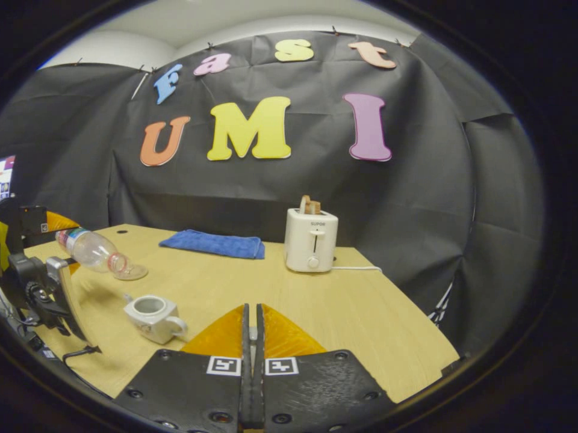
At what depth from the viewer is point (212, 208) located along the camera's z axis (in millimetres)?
734

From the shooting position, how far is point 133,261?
38.6 centimetres

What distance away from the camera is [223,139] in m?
0.711

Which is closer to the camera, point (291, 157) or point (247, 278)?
point (247, 278)

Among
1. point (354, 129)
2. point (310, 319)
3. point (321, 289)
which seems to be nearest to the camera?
point (310, 319)

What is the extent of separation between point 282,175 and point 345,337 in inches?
23.63

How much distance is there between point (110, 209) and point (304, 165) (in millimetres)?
1167

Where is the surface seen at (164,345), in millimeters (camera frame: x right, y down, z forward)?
(-151, 194, 154)

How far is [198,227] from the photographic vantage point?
2.477 ft

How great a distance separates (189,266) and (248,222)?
333 millimetres

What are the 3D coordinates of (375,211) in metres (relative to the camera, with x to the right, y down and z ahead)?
(0.319, -0.023, 0.654)

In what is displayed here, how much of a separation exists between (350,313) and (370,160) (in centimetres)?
54.3

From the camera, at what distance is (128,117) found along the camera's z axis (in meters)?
0.782

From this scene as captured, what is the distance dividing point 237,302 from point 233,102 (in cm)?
85.9

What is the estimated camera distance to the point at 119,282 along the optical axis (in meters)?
0.267

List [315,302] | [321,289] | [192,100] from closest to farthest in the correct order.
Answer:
1. [315,302]
2. [321,289]
3. [192,100]

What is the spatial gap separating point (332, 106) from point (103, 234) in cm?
112.4

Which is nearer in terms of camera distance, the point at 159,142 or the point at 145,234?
the point at 145,234

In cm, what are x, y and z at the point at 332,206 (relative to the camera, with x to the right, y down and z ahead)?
(15.9, -4.1, 68.0)

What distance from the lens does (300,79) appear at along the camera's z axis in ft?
2.051

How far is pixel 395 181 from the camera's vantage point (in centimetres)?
60.5

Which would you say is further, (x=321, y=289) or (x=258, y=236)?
(x=258, y=236)

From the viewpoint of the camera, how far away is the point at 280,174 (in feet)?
2.246
